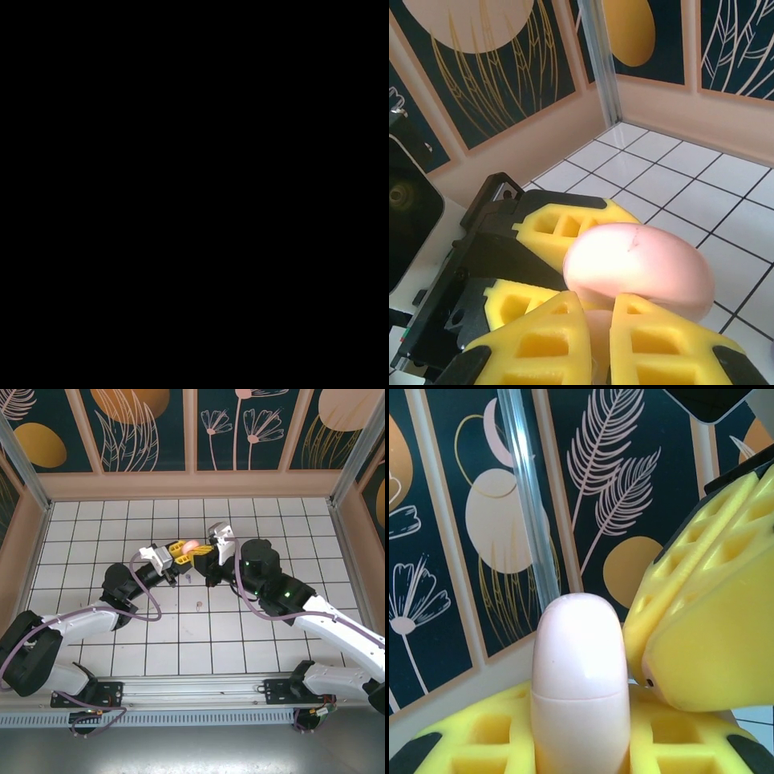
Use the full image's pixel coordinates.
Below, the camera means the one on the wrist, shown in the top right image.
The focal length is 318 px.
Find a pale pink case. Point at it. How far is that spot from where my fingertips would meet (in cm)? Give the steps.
Where the fingertips would meet: at (600, 312), depth ≈ 9.3 cm
Pale pink case: at (641, 269), depth ≈ 8.8 cm
Ahead = object depth - fingertip depth = 8.8 - 9.3 = -0.5 cm
Right of the fingertips ≈ 1.1 cm
Down from the fingertips ≈ -1.4 cm
Total distance = sqrt(ahead^2 + right^2 + down^2) = sqrt((-0.5)^2 + 1.1^2 + (-1.4)^2) = 1.8 cm
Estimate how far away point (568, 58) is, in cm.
76.1
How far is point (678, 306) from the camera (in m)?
0.087
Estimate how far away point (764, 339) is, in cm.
37.4
